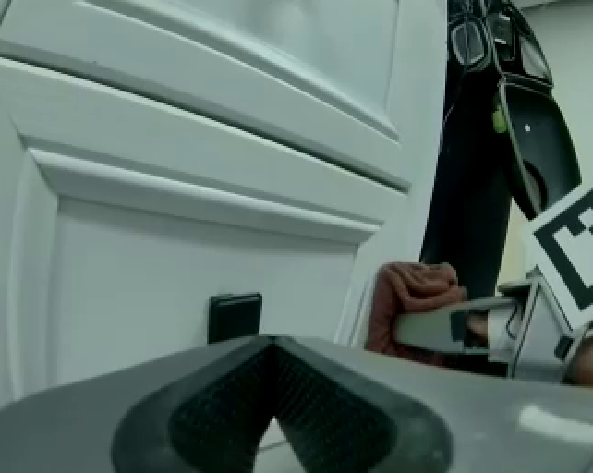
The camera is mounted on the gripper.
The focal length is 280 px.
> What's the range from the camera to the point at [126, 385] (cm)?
It's roughly 7 cm from the lens.
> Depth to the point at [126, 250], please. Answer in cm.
The camera is 12 cm from the point at [126, 250].
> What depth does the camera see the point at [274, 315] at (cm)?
18 cm from the camera.
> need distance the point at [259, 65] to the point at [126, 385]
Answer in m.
Approximately 0.15 m.
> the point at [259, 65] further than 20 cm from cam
No
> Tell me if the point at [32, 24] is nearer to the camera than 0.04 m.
No
